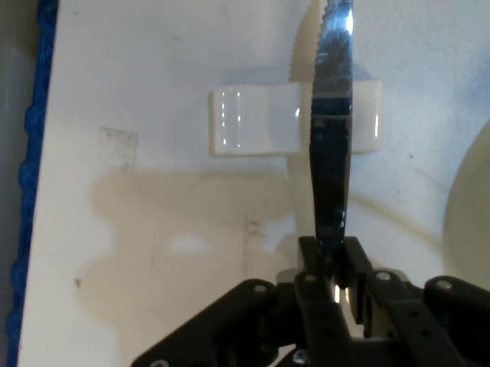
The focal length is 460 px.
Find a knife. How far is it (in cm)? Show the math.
Location: (331, 152)
Endpoints: (310, 135), (351, 137)
Apparent span = √((351 − 310)² + (137 − 135)²) = 41 px
Physical span ≈ 1.4 cm
Distance from the camera = focal length × physical span ÷ apparent span = 460 × 1.4 ÷ 41 = 15.7 cm
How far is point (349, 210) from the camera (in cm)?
21.6
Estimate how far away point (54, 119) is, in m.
0.23
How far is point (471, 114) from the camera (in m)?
0.21
